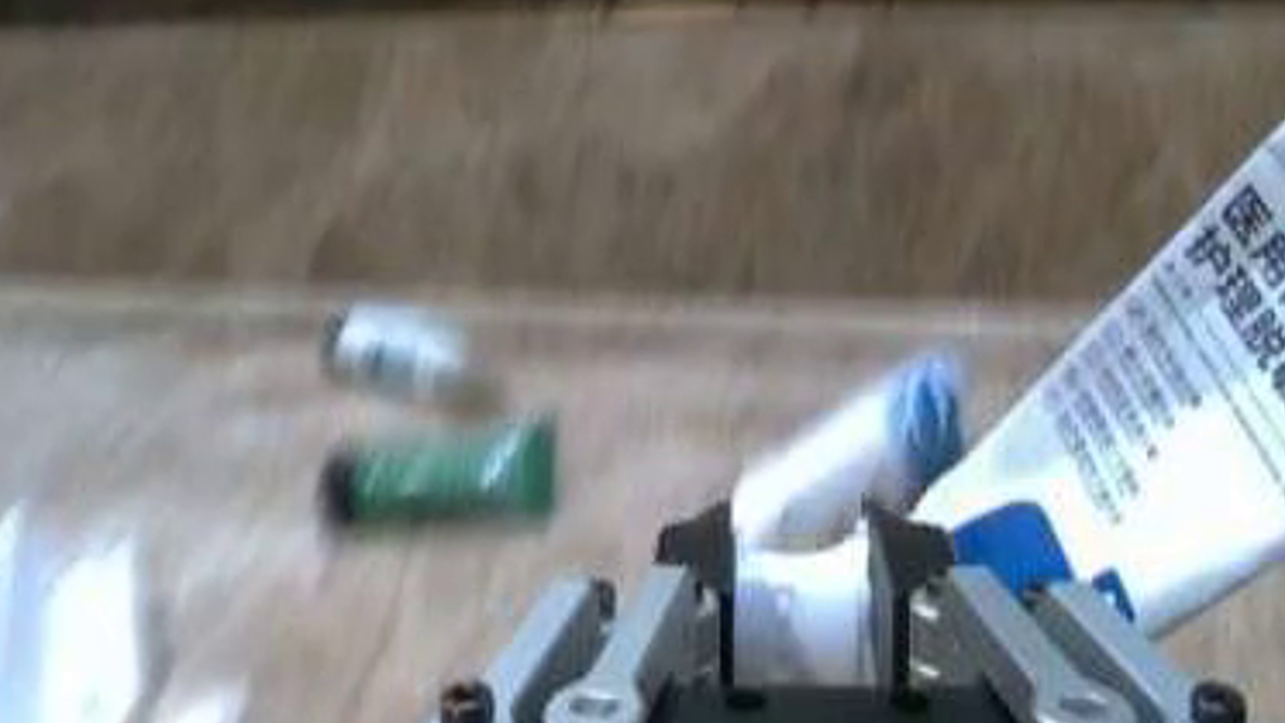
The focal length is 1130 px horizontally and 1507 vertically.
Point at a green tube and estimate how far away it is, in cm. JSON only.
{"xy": [494, 469], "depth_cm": 48.6}
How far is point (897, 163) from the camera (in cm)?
59.0
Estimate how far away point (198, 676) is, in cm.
42.4
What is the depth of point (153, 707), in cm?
38.2
